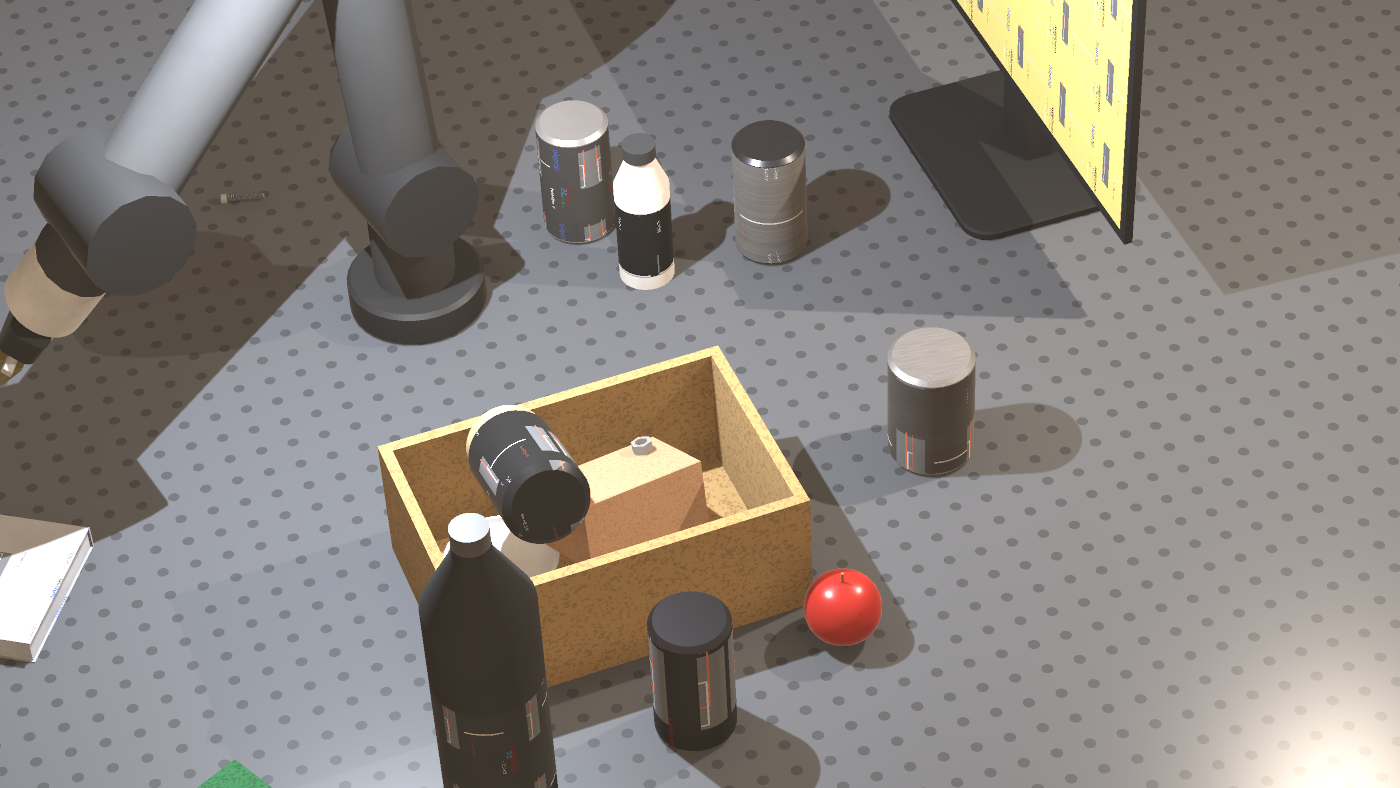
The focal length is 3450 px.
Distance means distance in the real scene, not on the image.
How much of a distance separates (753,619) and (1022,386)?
0.361 m

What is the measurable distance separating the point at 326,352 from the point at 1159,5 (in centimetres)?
91.7

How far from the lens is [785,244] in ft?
10.279

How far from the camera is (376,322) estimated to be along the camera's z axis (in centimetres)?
308.3

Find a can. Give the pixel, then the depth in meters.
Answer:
[931, 400], 2.880 meters

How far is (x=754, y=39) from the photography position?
11.141ft

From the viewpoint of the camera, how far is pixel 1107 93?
2955 mm

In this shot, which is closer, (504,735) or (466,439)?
(504,735)

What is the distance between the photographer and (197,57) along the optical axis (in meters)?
2.734

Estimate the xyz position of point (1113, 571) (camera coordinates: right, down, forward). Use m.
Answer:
(0.342, 0.147, 2.855)

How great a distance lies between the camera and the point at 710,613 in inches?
105.22

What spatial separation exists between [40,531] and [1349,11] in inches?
54.19

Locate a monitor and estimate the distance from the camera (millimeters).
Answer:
[1036, 117], 3142 millimeters

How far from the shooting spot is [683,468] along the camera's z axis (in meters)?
2.827

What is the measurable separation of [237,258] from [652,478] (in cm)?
57.3

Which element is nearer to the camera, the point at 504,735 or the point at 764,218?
the point at 504,735

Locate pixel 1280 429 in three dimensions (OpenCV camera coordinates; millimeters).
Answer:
(499, 31, 2968)

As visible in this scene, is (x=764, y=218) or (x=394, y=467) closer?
(x=394, y=467)

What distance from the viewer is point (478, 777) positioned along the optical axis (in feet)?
8.562
